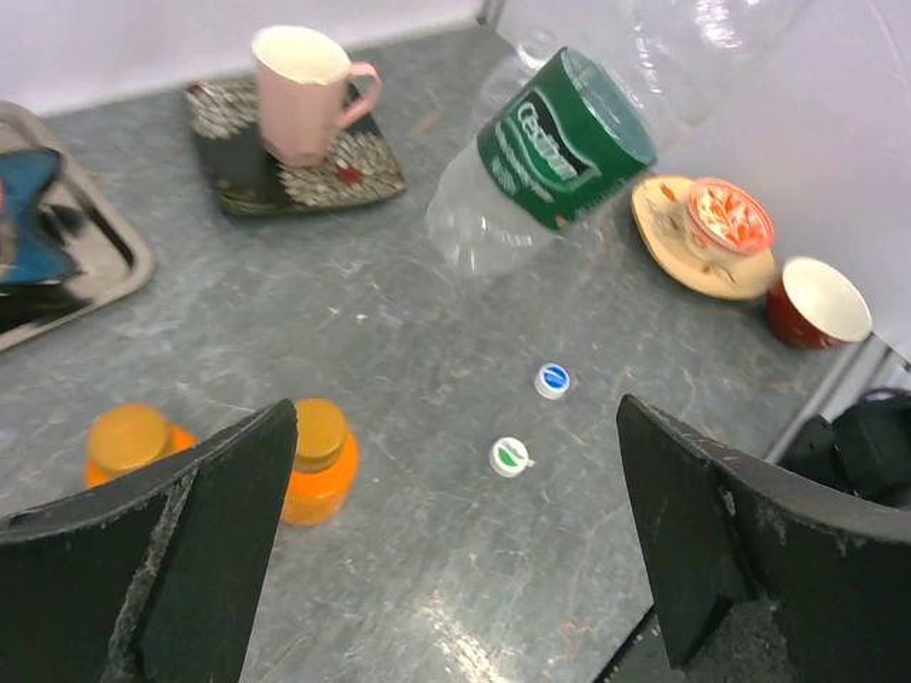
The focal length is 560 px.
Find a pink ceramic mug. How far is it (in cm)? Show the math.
Location: (305, 70)
Opposite edges: (258, 99), (380, 87)
Size in pixels = √((380 − 258)² + (99 − 87)²) = 123 px
Actual size ≈ 12.2 cm
Distance = focal length × actual size ÷ size in pixels = 560 × 12.2 ÷ 123 = 55.5 cm
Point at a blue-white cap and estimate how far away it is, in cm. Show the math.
Location: (551, 380)
Opposite edges: (540, 369), (564, 393)
Size in pixels = √((564 − 540)² + (393 − 369)²) = 34 px
Actual size ≈ 3.2 cm
Distance = focal length × actual size ÷ size in pixels = 560 × 3.2 ÷ 34 = 52.7 cm
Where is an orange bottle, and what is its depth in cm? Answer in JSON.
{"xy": [323, 470], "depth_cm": 34.4}
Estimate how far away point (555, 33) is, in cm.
84.1
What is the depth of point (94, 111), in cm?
56.0
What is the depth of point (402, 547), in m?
0.423
